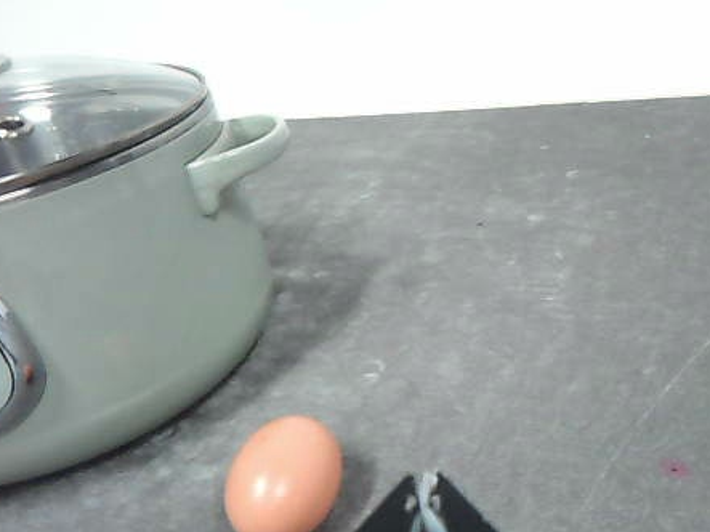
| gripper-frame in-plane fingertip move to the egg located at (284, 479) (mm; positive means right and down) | -53, 72 |
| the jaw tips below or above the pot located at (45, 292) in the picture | below |
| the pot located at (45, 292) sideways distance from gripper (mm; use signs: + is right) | -148 |
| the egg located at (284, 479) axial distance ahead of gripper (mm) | 124 |
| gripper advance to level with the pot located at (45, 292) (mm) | 159 |
